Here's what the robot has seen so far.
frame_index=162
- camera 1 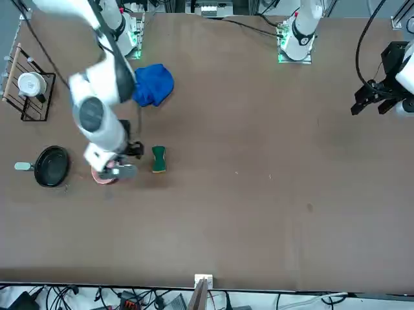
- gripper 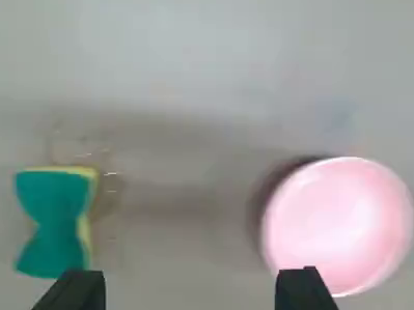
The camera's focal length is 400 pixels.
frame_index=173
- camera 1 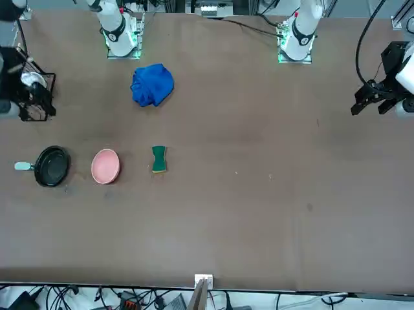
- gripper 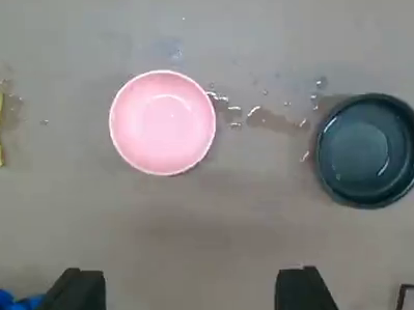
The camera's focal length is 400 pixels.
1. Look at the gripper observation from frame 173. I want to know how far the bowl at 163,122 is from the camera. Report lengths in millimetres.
560
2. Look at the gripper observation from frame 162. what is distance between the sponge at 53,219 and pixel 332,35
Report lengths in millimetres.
313
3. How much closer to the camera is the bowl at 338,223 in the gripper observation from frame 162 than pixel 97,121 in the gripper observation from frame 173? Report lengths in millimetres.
157
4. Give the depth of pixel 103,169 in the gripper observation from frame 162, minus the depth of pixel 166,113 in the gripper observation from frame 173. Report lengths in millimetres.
-169
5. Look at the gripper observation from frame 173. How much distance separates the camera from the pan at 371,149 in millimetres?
577
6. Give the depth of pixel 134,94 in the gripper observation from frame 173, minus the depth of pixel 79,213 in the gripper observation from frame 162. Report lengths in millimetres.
160
